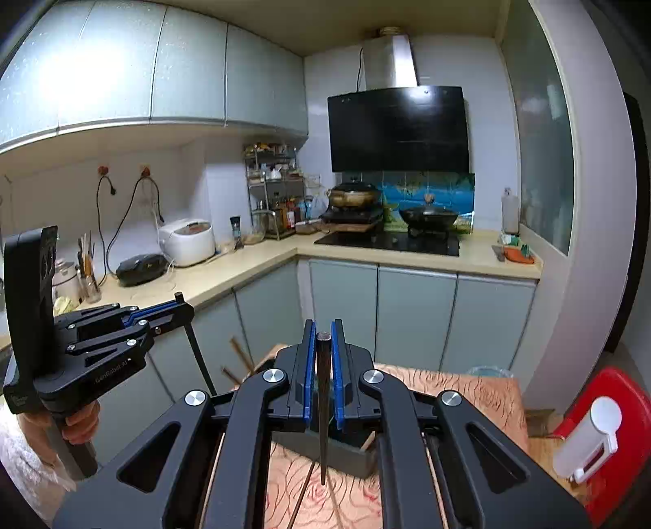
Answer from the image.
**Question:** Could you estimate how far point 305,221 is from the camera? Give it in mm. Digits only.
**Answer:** 1530

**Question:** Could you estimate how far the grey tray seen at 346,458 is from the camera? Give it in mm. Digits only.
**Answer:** 282

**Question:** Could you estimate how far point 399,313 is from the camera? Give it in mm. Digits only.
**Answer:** 1138

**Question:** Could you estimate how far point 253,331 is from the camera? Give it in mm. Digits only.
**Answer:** 1075

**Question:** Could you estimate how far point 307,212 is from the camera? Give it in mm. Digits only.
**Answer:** 1655

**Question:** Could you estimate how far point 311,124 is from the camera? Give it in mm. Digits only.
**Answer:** 1583

